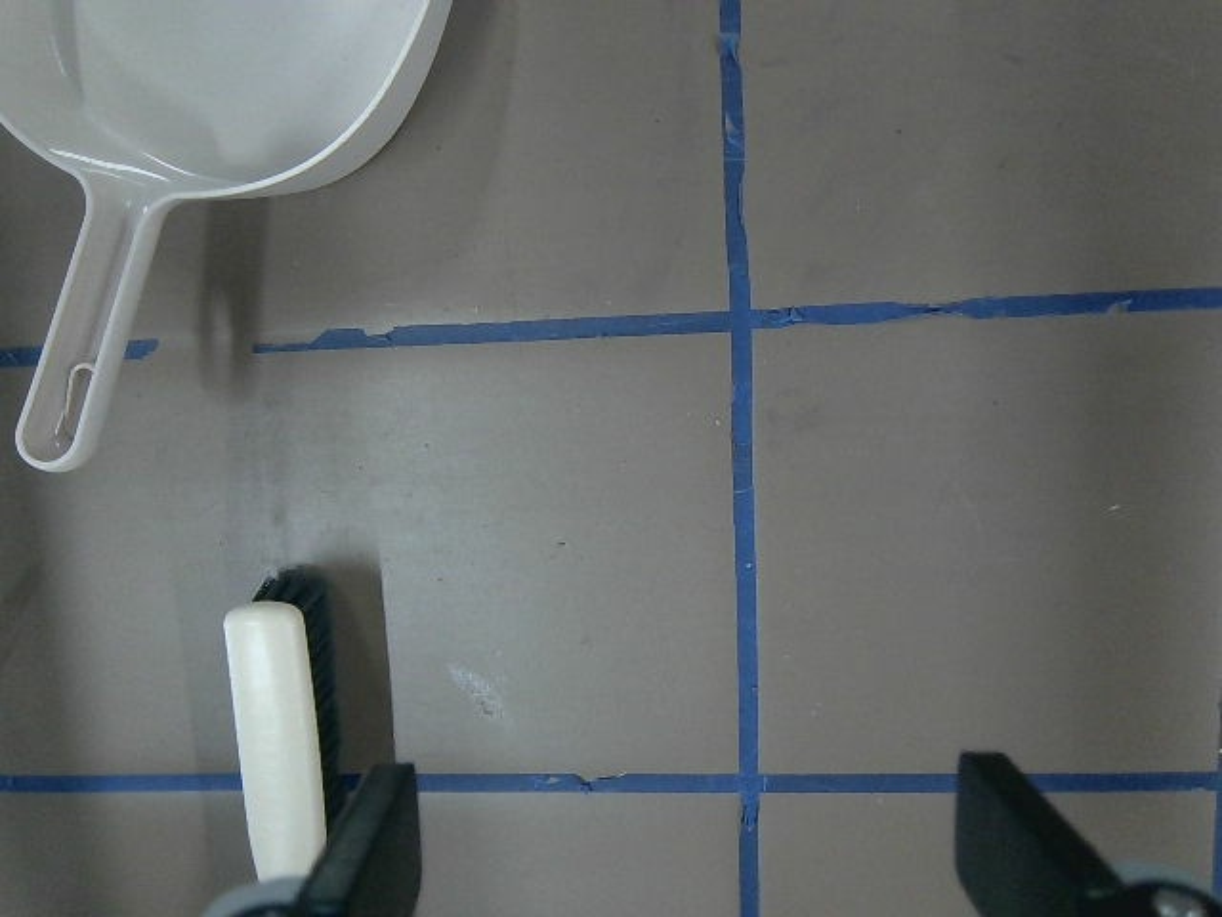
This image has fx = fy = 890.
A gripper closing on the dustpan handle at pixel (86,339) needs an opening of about 3.2 centimetres.
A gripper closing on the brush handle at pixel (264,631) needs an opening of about 3.7 centimetres.
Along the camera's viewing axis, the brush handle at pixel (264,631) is 42.2 centimetres out.
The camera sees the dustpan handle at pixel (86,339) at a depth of 39.2 centimetres.
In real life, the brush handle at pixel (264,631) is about 13.5 centimetres long.
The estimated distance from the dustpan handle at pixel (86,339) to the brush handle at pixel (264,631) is 15.4 centimetres.
